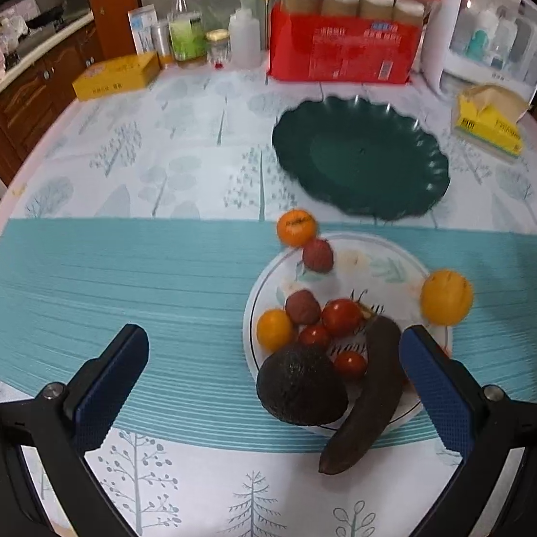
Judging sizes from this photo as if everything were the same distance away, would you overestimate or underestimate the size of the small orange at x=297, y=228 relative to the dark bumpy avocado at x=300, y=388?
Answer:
underestimate
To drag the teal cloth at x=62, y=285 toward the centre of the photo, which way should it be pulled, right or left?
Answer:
right
